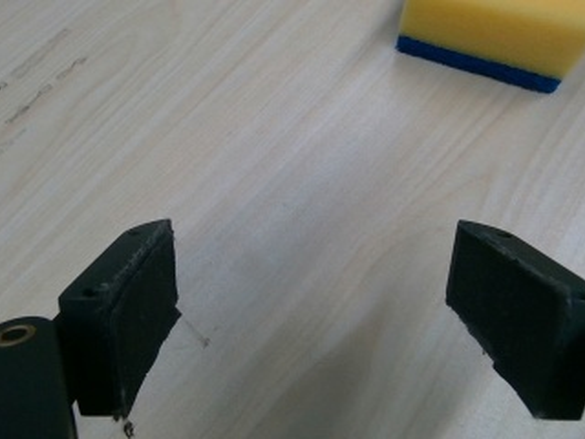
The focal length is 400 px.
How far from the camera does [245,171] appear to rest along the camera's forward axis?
17.2cm

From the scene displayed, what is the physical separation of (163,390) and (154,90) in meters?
0.138

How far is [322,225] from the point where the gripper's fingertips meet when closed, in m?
0.046

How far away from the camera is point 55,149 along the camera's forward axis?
18.8cm

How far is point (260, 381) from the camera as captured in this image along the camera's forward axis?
140 mm

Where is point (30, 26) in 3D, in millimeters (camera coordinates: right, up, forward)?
(-152, 112, 222)

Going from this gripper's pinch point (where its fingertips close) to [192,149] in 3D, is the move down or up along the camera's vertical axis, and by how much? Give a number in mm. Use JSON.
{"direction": "up", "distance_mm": 40}

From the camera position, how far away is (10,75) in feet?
0.687

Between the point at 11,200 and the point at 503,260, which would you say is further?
the point at 11,200

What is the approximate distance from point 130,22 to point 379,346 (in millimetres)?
207

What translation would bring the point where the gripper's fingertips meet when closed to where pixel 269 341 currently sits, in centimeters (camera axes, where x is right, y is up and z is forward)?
(-1.4, -3.7, 3.1)

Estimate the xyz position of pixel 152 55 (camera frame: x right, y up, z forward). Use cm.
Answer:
(-7.3, 8.5, 20.3)

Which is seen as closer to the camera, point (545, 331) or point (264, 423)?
point (545, 331)

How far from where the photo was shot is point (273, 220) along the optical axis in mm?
162

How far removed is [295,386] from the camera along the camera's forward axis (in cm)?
13.8

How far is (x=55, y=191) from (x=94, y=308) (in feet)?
0.464

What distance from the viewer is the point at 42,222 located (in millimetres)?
174

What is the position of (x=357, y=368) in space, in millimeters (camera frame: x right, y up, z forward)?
(22, -52, 138)

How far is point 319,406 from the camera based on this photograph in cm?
13.5

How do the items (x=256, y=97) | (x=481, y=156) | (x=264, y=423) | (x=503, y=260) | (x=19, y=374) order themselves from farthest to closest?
(x=256, y=97)
(x=481, y=156)
(x=264, y=423)
(x=503, y=260)
(x=19, y=374)

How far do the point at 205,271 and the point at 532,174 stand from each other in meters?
0.134

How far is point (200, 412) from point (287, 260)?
2.47 inches

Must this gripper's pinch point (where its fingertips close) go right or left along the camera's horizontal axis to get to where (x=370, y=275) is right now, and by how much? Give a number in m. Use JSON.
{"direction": "right", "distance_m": 0.024}

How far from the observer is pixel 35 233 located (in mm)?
172

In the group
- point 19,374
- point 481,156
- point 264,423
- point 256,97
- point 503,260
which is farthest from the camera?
point 256,97

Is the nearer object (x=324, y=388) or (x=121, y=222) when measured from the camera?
(x=324, y=388)

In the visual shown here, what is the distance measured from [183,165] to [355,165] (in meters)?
0.076
